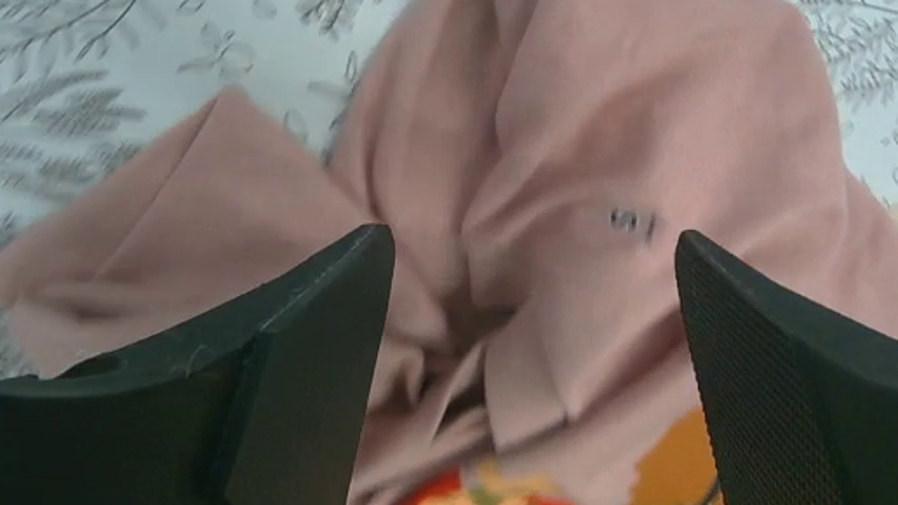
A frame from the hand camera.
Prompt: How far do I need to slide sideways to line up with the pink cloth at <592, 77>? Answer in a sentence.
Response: Centering the tool tip on the pink cloth at <592, 77> calls for a sideways translation of 1.7 cm right.

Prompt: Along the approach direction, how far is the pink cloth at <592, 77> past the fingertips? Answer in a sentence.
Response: Counting only the direction the gripper points, the pink cloth at <592, 77> is ahead of the jaw tips by 5.9 cm.

